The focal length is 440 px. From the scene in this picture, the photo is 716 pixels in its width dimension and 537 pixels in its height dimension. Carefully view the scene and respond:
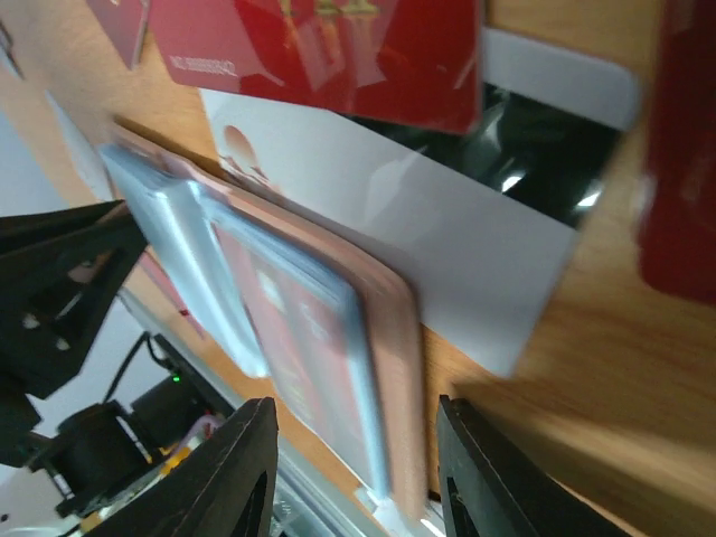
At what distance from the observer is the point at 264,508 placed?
3.41 inches

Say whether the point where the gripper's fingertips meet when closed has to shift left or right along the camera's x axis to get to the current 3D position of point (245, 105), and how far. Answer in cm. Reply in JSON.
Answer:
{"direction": "left", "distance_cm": 2.3}

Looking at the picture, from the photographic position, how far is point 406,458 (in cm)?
12.1

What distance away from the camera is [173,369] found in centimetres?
47.5

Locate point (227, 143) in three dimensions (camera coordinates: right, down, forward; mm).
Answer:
(-30, -29, 105)

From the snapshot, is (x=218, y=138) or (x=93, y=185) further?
(x=93, y=185)

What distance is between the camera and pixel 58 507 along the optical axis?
0.363 m

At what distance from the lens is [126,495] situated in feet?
1.363

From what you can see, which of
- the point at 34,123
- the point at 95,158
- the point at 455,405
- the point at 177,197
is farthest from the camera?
the point at 34,123

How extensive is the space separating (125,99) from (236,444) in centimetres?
12.5

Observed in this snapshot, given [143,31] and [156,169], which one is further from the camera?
[156,169]

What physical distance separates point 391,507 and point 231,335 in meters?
0.094

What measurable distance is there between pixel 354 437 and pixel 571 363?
0.090m

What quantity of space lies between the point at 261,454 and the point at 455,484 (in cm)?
3.8

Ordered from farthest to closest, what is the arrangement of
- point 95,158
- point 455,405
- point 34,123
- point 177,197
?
point 34,123 → point 95,158 → point 177,197 → point 455,405

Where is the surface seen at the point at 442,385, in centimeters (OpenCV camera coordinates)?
(1.9, 2.6, 9.4)

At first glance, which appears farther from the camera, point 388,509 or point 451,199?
point 388,509

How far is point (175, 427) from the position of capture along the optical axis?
0.439 m

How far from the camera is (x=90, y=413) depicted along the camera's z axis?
1.351 ft

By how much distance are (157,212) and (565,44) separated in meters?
0.131

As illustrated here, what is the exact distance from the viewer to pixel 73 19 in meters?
0.138

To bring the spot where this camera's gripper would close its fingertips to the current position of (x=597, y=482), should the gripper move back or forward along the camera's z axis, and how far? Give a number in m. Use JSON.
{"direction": "back", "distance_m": 0.022}

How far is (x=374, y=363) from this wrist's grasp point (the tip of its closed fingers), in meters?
0.014

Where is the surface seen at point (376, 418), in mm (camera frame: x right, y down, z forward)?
(6, 41, 118)

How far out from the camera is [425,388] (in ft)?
0.330

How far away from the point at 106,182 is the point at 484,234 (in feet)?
0.823

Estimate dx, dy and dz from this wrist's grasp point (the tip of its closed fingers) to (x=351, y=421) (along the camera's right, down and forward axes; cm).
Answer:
(-0.1, 1.2, 3.4)
